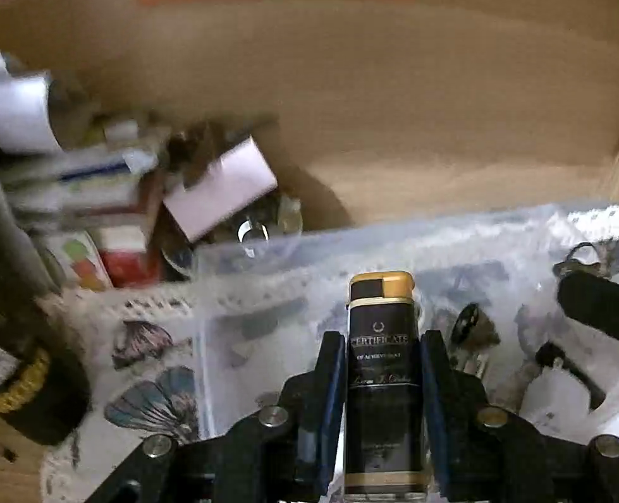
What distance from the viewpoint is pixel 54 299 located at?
202 mm

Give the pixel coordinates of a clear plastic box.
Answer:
(282, 261)

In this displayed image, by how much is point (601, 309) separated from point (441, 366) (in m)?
0.07

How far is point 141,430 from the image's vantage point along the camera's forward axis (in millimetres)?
197

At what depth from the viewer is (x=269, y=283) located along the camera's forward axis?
25.9 centimetres

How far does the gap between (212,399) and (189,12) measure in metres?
0.25

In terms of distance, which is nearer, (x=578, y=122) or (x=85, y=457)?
(x=85, y=457)

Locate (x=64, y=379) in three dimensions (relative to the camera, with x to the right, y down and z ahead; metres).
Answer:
(-0.159, 0.079, 0.200)

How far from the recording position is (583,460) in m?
0.06

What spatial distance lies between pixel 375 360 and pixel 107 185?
0.538 ft

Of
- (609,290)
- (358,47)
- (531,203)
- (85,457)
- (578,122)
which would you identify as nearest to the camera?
(609,290)

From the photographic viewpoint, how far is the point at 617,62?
29.4 cm

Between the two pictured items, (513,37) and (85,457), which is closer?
(85,457)

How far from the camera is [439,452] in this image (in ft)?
0.24

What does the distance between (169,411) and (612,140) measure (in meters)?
0.54

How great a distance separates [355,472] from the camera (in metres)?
0.09

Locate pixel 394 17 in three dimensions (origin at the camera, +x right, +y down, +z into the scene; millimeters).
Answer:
(58, -182, 258)

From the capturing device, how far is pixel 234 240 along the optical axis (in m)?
0.27
